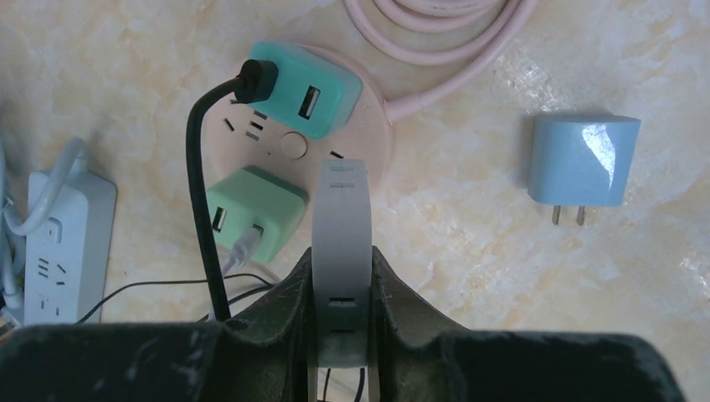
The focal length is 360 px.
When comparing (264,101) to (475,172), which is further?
(475,172)

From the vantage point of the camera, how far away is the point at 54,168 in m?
0.213

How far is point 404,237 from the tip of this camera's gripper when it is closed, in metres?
0.089

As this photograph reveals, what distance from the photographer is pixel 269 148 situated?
0.641 ft

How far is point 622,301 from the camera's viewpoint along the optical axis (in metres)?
0.220

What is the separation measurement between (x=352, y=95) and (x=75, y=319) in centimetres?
27.9

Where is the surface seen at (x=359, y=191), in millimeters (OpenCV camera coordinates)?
(1, -4, 112)

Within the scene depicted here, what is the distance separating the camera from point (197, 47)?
21.3cm

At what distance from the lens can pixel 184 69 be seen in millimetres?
219

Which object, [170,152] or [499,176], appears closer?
[499,176]

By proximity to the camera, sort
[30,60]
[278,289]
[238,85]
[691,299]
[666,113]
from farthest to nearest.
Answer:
[30,60]
[691,299]
[666,113]
[238,85]
[278,289]

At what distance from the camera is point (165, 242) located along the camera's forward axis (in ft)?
0.869

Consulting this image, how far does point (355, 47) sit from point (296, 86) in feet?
0.251

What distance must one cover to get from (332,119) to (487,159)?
4.18 inches

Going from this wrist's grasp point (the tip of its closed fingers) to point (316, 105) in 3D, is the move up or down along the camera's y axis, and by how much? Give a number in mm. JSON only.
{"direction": "up", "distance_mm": 58}

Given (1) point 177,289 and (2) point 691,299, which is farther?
(1) point 177,289

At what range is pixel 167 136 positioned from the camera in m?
0.236

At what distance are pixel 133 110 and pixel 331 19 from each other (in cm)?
14.3

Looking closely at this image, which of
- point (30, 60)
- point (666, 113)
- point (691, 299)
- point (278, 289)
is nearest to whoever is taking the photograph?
point (278, 289)

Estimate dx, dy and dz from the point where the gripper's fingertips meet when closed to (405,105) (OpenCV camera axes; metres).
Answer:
(0.032, -0.074, 0.049)

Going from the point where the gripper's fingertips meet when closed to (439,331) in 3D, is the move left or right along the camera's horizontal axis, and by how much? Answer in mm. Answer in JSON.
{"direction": "right", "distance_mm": 21}

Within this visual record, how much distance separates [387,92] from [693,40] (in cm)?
14.8

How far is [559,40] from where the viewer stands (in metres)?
0.181

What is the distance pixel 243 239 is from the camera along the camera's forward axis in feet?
0.505

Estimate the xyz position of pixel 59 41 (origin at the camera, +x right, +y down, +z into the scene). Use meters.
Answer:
(-0.188, -0.103, 0.227)

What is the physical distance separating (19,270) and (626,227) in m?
0.426

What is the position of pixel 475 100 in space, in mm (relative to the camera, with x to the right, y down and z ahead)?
(65, -56, 197)
